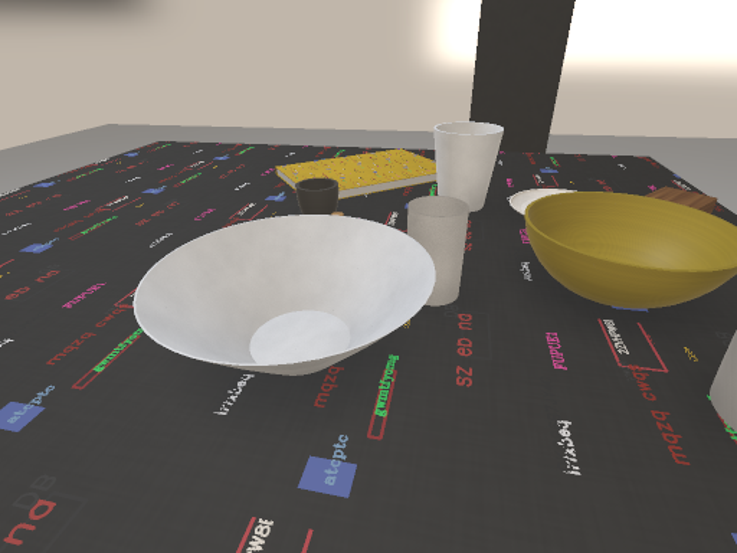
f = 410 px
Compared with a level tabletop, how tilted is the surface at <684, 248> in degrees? 57 degrees
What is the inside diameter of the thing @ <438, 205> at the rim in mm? 44 mm
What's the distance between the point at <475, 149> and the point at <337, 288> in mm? 256 mm
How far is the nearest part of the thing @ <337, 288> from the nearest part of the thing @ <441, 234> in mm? 8 mm
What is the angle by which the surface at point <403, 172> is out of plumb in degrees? 88 degrees
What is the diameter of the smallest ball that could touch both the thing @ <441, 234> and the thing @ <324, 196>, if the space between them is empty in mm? 161 mm
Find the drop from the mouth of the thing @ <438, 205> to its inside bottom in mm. 75 mm
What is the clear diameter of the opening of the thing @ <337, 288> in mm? 185 mm
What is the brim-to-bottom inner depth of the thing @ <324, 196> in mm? 39 mm
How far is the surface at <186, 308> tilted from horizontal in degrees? 47 degrees
